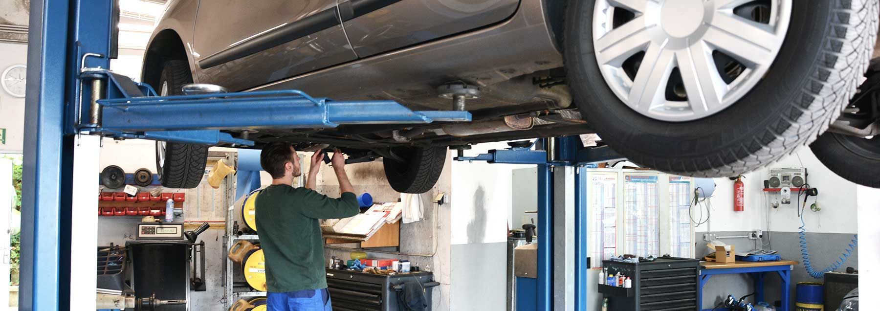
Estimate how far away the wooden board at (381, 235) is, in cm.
646.5
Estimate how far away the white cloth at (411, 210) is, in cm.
627.3
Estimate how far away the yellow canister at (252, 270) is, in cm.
537.5
